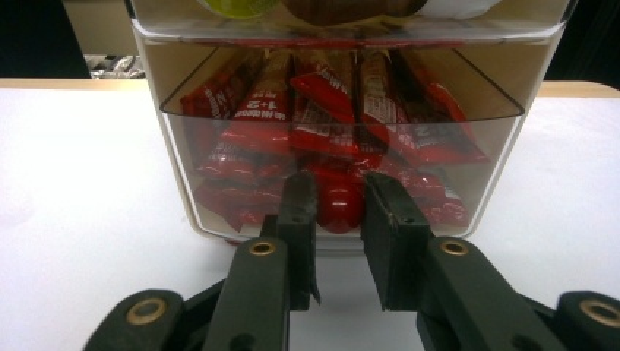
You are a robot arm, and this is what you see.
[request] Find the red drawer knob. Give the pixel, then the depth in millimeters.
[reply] (339, 204), 84 mm
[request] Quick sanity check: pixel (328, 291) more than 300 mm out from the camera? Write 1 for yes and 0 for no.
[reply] 0
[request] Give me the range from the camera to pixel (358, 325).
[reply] Roughly 131 mm.
